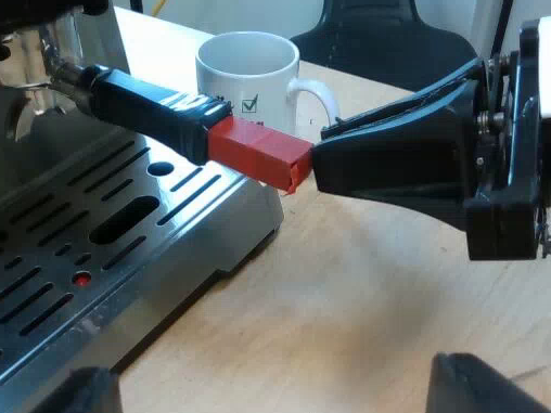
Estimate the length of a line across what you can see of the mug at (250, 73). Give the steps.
Physical size ≈ 11.6 cm
Edges: (196, 55), (336, 103)
Size in pixels = √((336 - 196)² + (103 - 55)²) = 148 px
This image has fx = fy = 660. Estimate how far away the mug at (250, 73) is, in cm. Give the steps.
Depth = focal length · physical size / size in pixels = 660 · 11.6 / 148 = 51.7 cm
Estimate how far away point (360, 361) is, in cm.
40.1
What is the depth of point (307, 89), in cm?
49.9
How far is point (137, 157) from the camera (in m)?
0.468
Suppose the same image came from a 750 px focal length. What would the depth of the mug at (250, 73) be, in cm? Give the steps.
Depth = focal length · physical size / size in pixels = 750 · 11.6 / 148 = 58.8 cm
